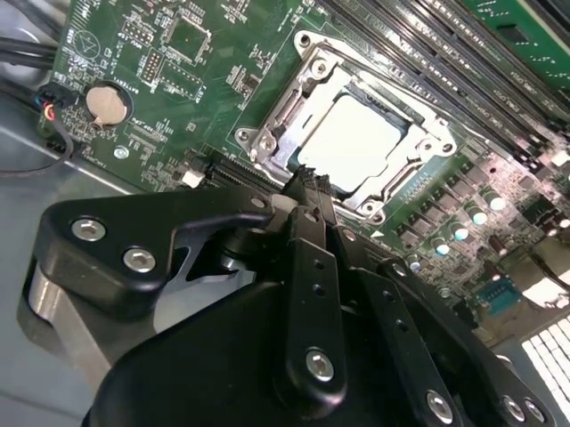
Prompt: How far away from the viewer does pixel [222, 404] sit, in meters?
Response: 0.056 m

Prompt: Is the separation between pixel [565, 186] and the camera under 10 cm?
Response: no

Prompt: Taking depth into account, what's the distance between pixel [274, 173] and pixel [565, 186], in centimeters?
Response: 16.6 cm

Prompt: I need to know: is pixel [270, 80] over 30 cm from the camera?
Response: no

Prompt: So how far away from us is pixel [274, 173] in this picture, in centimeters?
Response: 19.8 cm

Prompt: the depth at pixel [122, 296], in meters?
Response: 0.066 m

